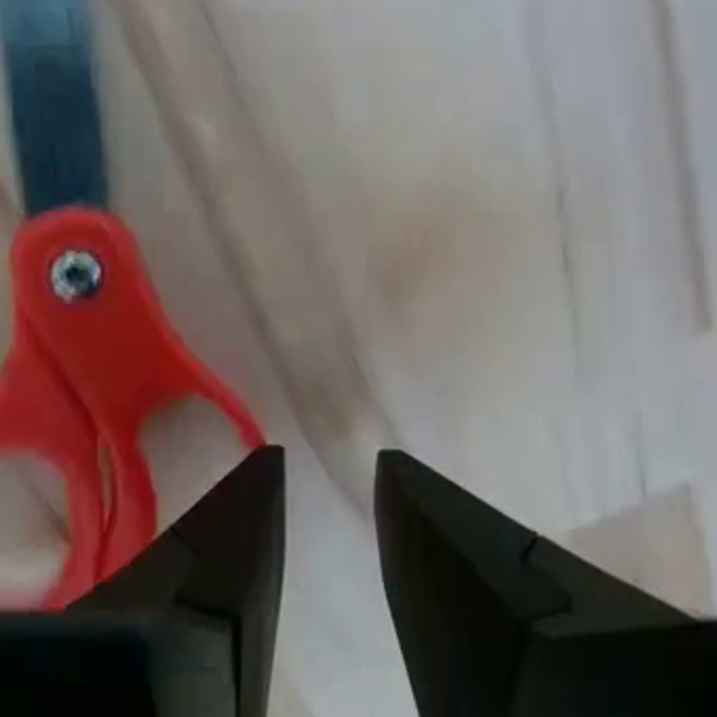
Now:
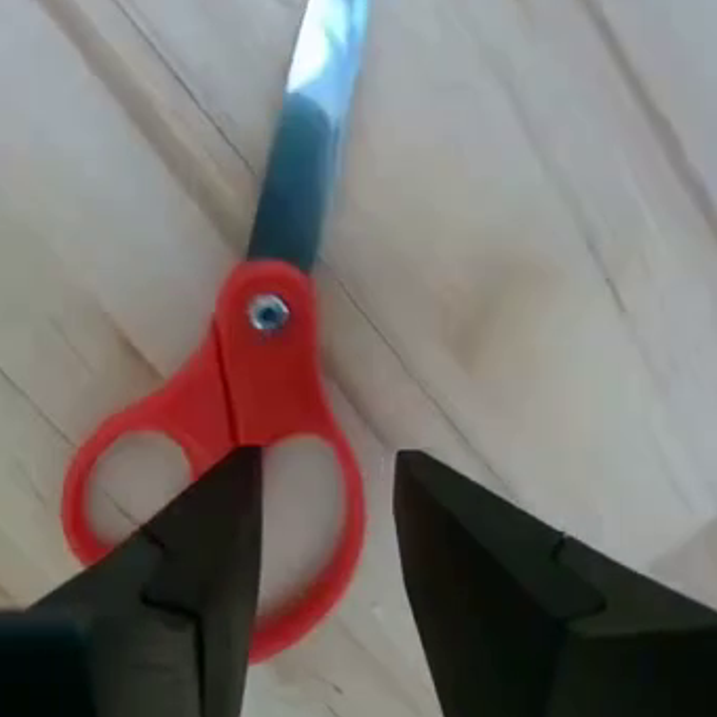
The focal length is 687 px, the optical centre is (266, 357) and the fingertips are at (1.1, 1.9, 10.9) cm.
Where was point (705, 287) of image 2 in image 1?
[658, 282]
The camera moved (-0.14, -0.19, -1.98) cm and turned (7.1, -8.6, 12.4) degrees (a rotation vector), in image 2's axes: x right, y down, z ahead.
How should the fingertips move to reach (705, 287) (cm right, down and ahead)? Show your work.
Match in image 1: (658, 282)
Lens distortion: small
With the camera's turn undone = (658, 282) rotated by (-7.1, 8.6, -12.4) degrees = (782, 262)
Parallax in x = 782 − 705 = 77 px
Pixels from centre = 782 − 266 = 516 px
Depth = (focal length × move right − pixels from centre × move ahead) ÷ parallax = (687 × (-0.14) − 516 × (-1.98)) ÷ 77 = (-96.18 − (-1021.68)) ÷ 77 = 925.5 ÷ 77 = 12.0 cm
Right of the camera = (x − centre x) × depth ÷ focal length = (705 − 266) × 12.0 ÷ 687 = 7.7 cm
Down from the camera = (y − centre y) × depth ÷ focal length = (287 − 357) × 12.0 ÷ 687 = -1.2 cm
Offset = (right, down, depth) − fingertips = (7.7, -1.2, 12.0) − (1.1, 1.9, 10.9) = (6.6, -3.1, 1.1) cm
Is that point where the fingertips would close? no
